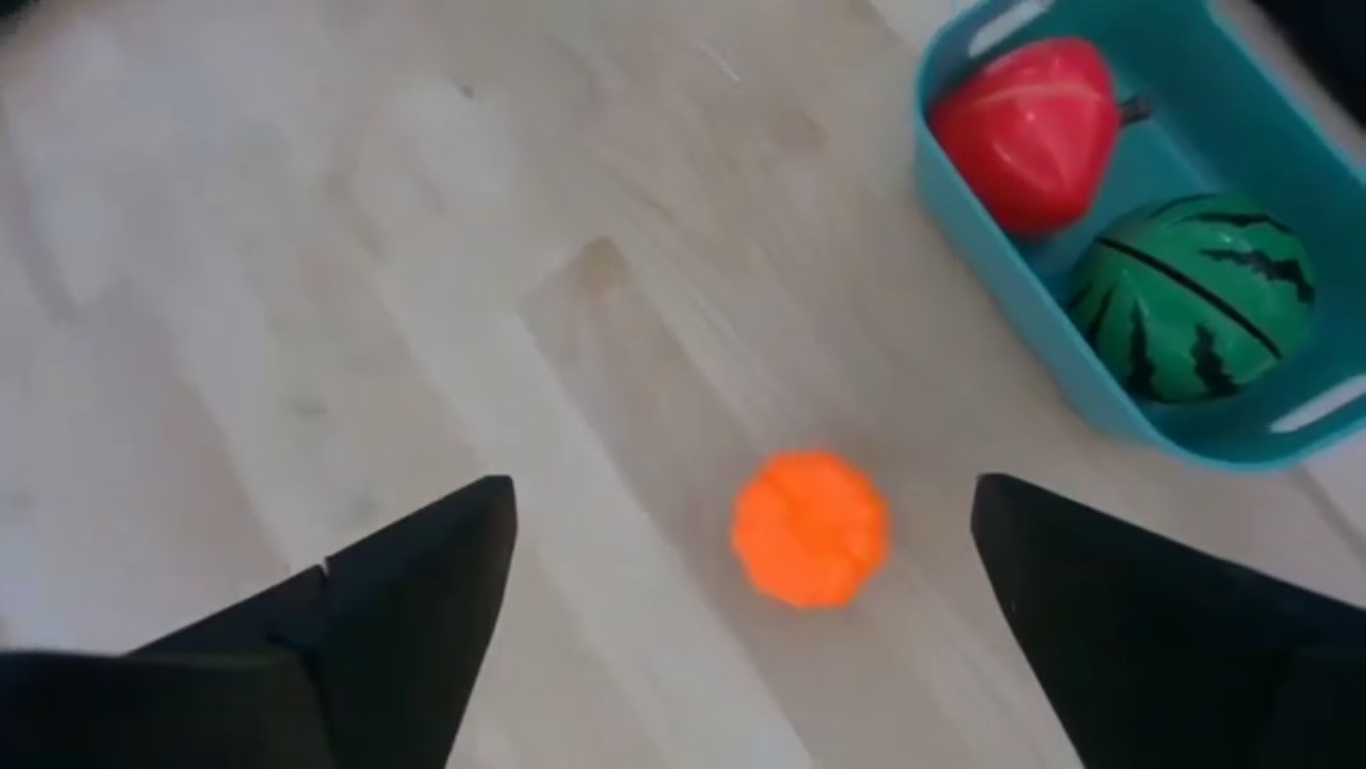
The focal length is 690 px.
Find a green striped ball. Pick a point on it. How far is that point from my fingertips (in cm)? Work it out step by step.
Where the fingertips would meet: pixel (752, 512), depth: about 11.0 cm
Green striped ball: pixel (1192, 300), depth: about 19.3 cm
Ahead = object depth - fingertip depth = 19.3 - 11.0 = 8.3 cm
Right of the fingertips: about 13.2 cm
Down from the fingertips: about -4.5 cm
Straight-line distance = sqrt(ahead^2 + right^2 + down^2) = sqrt(8.3^2 + 13.2^2 + (-4.5)^2) = 16.2 cm
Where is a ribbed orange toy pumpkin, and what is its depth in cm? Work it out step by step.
Pixel: (807, 535)
Edge pixels: (759, 591), (855, 471)
Size in pixels = sqrt((855 - 759)^2 + (591 - 471)^2) = 154 px
Physical size: about 5.2 cm
Depth = focal length * physical size / size in pixels = 690 * 5.2 / 154 = 23.3 cm
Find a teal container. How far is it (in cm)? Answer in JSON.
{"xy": [1230, 137], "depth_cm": 22.8}
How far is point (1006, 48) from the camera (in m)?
0.224
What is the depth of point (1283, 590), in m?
0.068
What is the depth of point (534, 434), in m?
0.282
